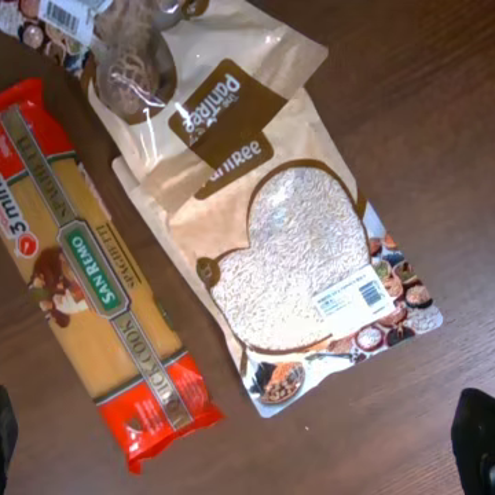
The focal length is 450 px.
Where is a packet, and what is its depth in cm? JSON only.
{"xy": [8, 145], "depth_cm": 34.2}
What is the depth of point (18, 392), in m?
0.386
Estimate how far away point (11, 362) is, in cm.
38.5
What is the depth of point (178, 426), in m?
0.336
